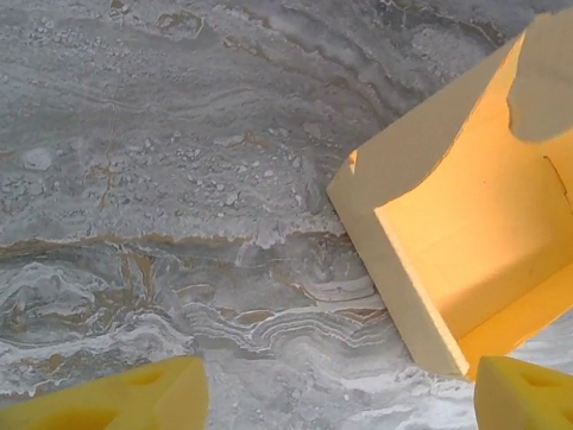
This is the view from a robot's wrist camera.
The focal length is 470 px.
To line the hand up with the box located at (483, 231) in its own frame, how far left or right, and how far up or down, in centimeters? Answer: Move 8.1 centimeters to the right and 5.4 centimeters down.
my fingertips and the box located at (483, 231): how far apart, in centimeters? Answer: Something like 19.0 centimeters.
